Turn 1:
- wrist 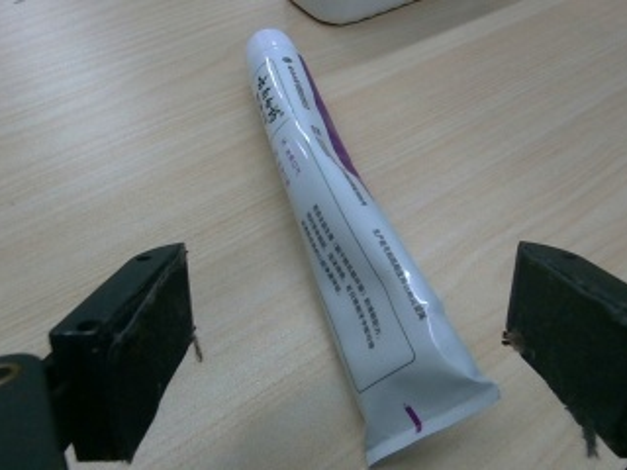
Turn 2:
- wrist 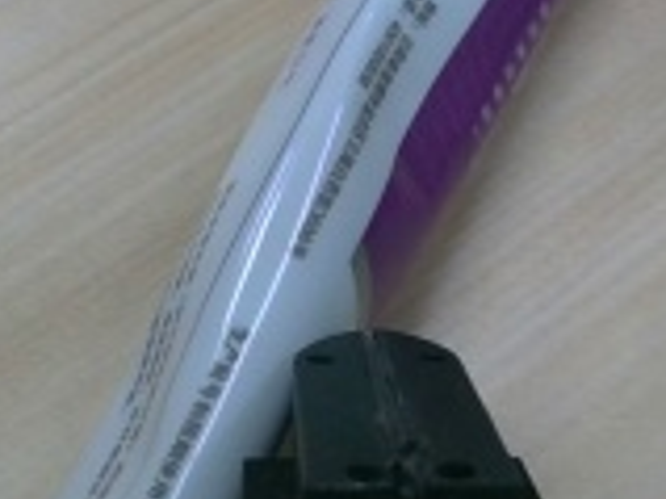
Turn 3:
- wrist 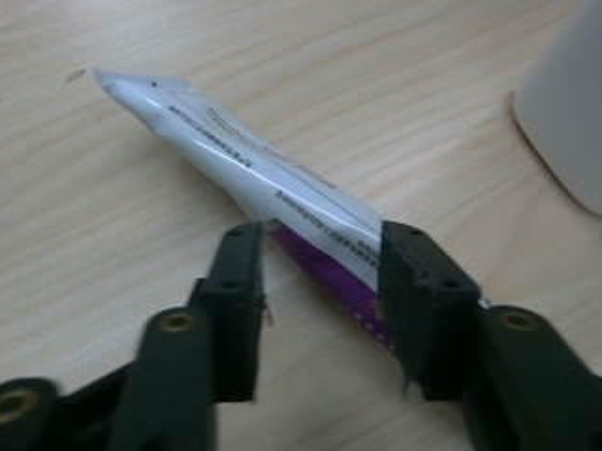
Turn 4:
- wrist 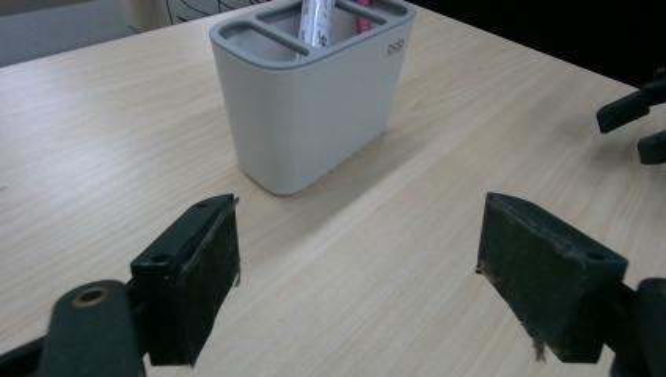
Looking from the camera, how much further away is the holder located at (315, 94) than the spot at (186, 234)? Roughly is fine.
14 centimetres
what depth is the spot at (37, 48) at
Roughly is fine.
170 centimetres
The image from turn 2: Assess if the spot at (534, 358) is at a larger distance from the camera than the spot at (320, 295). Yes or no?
Yes
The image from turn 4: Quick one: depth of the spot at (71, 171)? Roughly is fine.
27 centimetres
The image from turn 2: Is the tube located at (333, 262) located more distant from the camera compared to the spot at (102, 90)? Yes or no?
No
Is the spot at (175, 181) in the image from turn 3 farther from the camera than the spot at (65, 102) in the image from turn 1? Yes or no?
No
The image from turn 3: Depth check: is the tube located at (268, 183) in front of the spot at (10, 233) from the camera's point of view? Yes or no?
Yes
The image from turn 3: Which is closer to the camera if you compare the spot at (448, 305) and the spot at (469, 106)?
The spot at (448, 305)
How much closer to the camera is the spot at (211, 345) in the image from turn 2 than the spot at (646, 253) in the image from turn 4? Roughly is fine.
16 centimetres
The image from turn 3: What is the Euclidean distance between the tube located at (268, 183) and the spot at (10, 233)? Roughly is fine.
10 centimetres
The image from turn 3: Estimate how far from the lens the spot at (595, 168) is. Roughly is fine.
14 centimetres
